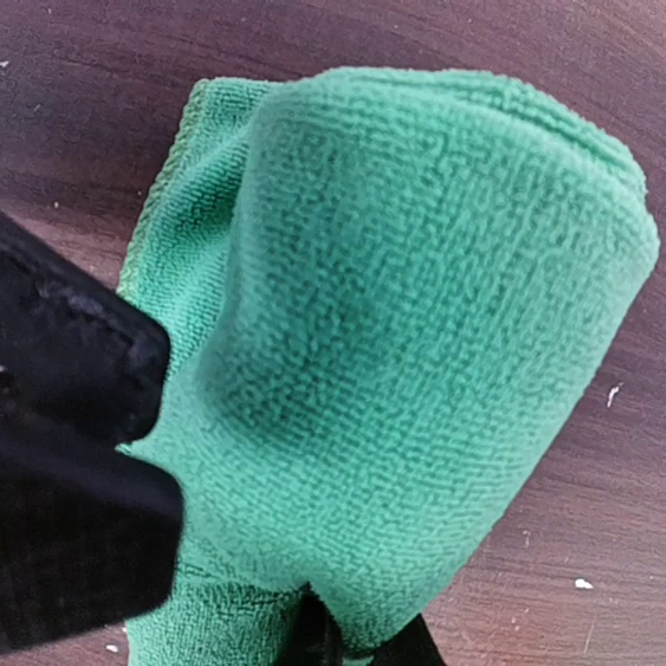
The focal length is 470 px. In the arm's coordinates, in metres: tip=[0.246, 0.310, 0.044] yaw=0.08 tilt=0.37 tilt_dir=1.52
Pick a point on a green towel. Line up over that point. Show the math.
Green towel: at (391, 267)
Spot straight below the gripper: (358, 582)
Offset right in the image ~ 0.003 m
Offset up in the image ~ 0.063 m
Image right, in the arm's axes = (cos(yaw), sin(yaw)) = (cos(0.08), sin(0.08)) = (0.997, 0.080)
Image up, in the arm's axes = (-sin(yaw), cos(yaw)) = (-0.080, 0.997)
Move = offset right * image right + offset up * image up = 0.003 * (0.997, 0.080) + 0.063 * (-0.080, 0.997) = (-0.002, 0.063) m
Goal = tip + move = (0.246, 0.310) + (-0.002, 0.063) = (0.244, 0.373) m
Distance to move = sqrt((-0.002)**2 + 0.063**2) = 0.063 m
Lined up already (within 0.02 m)? 0.063 >= 0.02, so no
